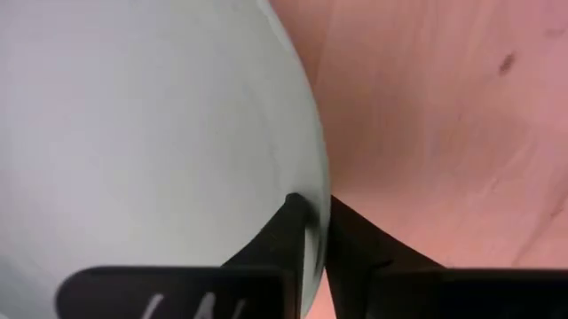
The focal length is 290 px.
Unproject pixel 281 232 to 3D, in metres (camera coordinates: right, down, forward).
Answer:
(-0.001, 0.018, 0.074)

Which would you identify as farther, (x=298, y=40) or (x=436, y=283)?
(x=298, y=40)

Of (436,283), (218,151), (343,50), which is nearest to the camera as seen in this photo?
(436,283)

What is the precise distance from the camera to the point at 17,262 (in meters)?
0.15

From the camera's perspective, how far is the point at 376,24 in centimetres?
8.8

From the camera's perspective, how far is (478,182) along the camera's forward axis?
0.330ft

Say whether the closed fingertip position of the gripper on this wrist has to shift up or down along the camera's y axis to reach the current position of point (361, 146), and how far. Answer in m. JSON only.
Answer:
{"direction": "up", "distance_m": 0.025}

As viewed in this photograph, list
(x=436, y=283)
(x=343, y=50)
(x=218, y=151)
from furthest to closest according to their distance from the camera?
(x=218, y=151)
(x=343, y=50)
(x=436, y=283)

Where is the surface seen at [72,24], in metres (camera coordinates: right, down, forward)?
(-0.079, -0.051, 0.105)

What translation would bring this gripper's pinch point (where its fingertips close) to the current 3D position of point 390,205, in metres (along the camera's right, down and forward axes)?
(0.030, -0.003, 0.000)

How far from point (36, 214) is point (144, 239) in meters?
0.06

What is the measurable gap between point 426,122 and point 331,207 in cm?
4.3

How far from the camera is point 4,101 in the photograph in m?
0.12

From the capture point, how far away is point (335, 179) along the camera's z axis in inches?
4.34

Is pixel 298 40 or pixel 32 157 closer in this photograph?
pixel 298 40

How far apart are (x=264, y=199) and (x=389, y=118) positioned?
0.188 ft

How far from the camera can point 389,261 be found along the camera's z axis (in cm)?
5.9

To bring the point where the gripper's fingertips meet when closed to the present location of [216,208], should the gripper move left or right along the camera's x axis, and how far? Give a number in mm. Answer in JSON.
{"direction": "left", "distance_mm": 41}

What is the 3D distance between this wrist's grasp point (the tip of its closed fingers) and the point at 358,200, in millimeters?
18

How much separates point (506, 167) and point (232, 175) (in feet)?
0.33

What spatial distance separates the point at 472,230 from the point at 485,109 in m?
0.05

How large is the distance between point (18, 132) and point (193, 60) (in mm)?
94

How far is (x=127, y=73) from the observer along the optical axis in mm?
110

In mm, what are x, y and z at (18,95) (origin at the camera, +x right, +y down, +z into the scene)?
(-114, -29, 121)

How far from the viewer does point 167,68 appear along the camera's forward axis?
106 millimetres

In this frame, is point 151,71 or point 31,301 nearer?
point 151,71

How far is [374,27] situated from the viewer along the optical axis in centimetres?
8.8
